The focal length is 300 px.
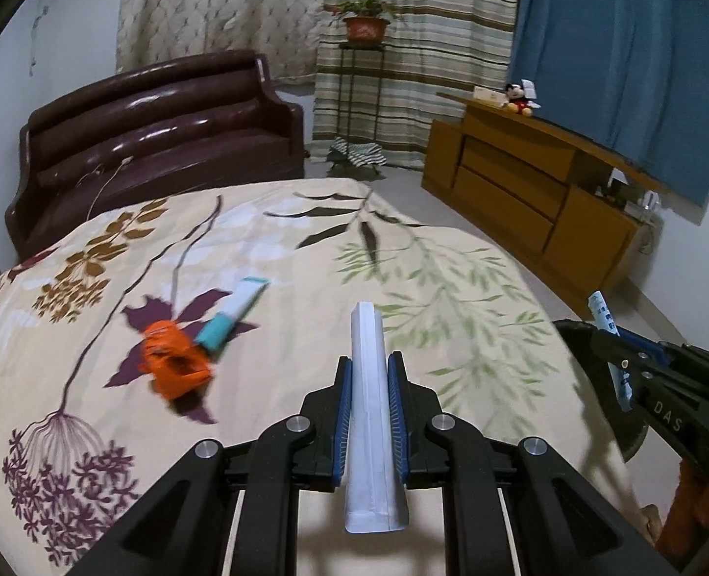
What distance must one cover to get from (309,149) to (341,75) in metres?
0.673

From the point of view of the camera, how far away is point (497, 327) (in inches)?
8.85

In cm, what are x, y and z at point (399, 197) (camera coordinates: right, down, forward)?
(27.5, -55.8, 179.1)

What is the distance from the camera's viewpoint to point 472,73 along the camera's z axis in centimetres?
157.5

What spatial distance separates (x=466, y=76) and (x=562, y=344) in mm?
2140

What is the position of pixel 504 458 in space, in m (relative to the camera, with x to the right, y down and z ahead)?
(0.039, 0.046, 0.063)

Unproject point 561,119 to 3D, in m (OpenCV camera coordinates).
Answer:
(1.181, -0.987, 1.226)

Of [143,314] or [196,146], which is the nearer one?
[143,314]

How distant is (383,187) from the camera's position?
1901 mm

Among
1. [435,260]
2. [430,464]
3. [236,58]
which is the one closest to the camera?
[430,464]

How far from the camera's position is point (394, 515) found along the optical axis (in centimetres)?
7.3

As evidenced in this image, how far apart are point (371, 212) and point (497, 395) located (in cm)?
28.7

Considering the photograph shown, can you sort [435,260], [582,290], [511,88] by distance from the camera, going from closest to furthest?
[435,260], [582,290], [511,88]

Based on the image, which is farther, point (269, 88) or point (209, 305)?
point (269, 88)

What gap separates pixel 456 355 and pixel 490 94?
1664 mm

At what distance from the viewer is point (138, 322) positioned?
0.676ft

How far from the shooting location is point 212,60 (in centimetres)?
144.7

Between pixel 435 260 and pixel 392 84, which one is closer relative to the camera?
pixel 435 260

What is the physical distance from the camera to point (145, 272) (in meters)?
0.253

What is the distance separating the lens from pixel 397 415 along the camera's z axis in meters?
0.085

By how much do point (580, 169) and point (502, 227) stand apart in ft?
1.765

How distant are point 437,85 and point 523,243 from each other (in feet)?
4.261

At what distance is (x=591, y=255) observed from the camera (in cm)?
94.5
